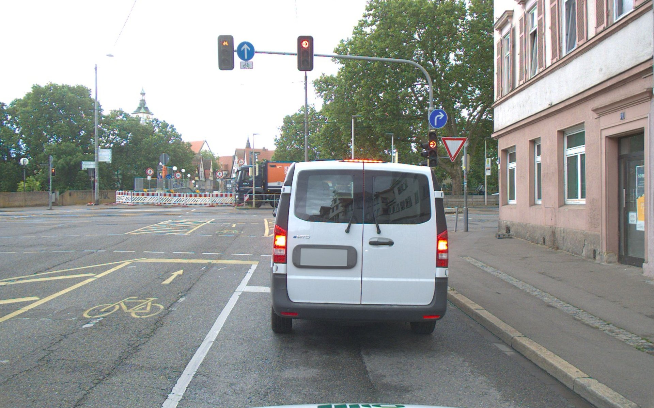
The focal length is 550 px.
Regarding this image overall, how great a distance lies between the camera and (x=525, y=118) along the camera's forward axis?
54.3 ft

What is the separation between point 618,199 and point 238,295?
8076 millimetres

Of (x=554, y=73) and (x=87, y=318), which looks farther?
(x=554, y=73)

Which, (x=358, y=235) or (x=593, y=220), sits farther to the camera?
(x=593, y=220)

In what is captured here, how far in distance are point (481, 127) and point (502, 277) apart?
41.7 meters

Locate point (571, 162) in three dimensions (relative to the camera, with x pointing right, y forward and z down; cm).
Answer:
(606, 1397, -92)

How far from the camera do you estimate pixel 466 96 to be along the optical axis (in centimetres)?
4636

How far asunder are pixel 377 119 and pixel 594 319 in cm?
3640

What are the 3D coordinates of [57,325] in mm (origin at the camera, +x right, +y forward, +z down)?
(-3173, 6342, 1378)

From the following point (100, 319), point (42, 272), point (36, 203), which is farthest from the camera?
point (36, 203)

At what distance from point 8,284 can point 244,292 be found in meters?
3.92

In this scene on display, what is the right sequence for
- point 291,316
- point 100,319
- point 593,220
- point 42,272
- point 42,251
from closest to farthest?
point 291,316 → point 100,319 → point 42,272 → point 593,220 → point 42,251

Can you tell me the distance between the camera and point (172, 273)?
1019 cm

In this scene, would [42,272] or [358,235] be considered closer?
[358,235]

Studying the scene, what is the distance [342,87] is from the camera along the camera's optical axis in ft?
146

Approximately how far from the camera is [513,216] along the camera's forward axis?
1780 centimetres

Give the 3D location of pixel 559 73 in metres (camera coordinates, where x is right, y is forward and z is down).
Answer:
(5.77, 13.98, -3.09)

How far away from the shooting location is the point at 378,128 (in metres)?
41.5

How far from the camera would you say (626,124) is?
35.0 ft

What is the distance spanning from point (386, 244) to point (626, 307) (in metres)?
4.22

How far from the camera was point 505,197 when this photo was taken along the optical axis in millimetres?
19052

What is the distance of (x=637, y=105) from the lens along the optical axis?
10286 millimetres

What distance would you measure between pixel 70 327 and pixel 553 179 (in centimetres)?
1223
